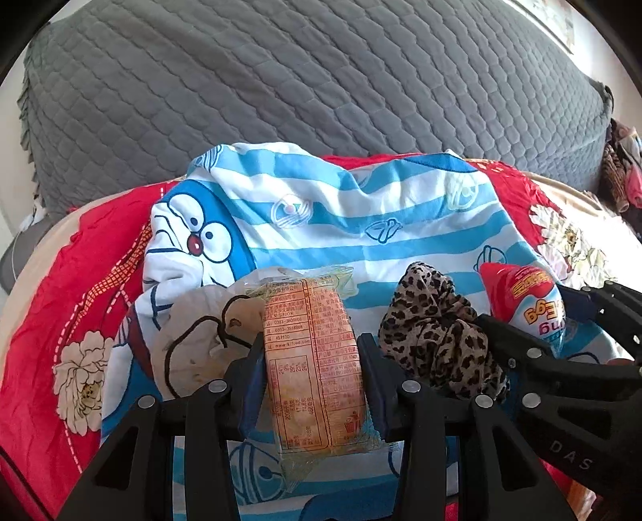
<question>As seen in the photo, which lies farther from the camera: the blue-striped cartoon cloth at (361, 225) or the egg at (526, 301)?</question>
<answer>That would be the blue-striped cartoon cloth.</answer>
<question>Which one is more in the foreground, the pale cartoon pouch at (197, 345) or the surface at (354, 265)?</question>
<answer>That's the pale cartoon pouch at (197, 345).</answer>
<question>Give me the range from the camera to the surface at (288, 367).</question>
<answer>Approximately 9.4cm.</answer>
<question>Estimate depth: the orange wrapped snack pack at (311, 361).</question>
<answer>It's about 9.4cm away.</answer>
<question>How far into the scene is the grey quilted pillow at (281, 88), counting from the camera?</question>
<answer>Estimated at 32.5cm.</answer>
